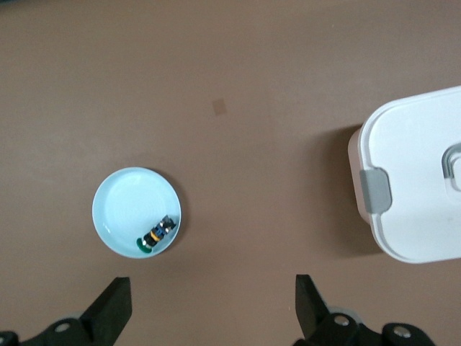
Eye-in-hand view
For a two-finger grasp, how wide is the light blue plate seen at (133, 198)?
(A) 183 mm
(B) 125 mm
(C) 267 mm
A
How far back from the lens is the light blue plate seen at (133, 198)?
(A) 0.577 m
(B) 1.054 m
A
